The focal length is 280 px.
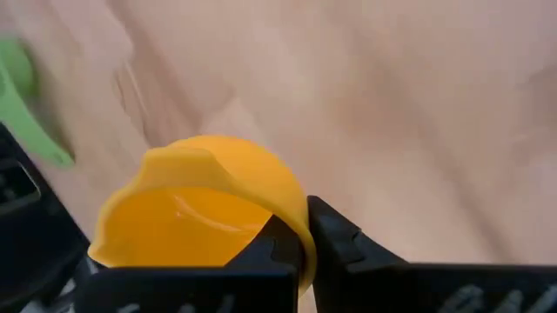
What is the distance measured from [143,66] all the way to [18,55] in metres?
0.121

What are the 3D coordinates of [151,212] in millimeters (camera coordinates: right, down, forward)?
(-46, 20, 106)

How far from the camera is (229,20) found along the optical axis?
19.0 centimetres

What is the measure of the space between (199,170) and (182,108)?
0.521 ft

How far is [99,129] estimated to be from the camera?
0.256 m

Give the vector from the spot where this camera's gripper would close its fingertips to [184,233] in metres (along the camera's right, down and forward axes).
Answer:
(-0.048, 0.012, 0.006)

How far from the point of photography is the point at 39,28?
0.808ft

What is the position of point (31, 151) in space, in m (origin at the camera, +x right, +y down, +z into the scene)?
(-0.255, -0.006, 0.296)

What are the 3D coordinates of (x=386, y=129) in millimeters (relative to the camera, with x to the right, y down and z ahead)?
(69, -18, 176)

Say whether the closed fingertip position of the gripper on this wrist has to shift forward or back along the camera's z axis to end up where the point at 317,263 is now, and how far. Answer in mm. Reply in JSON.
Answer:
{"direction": "back", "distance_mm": 26}

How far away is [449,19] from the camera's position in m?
0.151

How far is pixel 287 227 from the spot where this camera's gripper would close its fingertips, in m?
0.032

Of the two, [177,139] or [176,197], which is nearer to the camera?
[176,197]

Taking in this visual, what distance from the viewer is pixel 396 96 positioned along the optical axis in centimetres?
17.0

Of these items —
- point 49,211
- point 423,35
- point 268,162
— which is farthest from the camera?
point 49,211

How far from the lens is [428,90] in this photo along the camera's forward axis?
0.536ft

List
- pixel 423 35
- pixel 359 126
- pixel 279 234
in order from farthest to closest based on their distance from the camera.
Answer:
1. pixel 359 126
2. pixel 423 35
3. pixel 279 234

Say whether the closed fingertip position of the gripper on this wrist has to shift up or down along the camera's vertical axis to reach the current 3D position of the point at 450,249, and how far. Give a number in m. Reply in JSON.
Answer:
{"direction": "down", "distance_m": 0.041}

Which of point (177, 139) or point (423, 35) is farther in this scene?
point (177, 139)

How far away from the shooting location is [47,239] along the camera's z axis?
30.6cm

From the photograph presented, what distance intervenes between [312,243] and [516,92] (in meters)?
0.149

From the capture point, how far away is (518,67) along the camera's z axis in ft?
0.483

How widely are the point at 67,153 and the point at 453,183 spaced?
1.061 feet

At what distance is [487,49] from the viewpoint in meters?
0.149

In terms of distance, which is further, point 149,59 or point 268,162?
point 149,59

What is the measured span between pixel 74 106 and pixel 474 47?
30.9 centimetres

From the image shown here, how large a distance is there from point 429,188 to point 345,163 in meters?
0.054
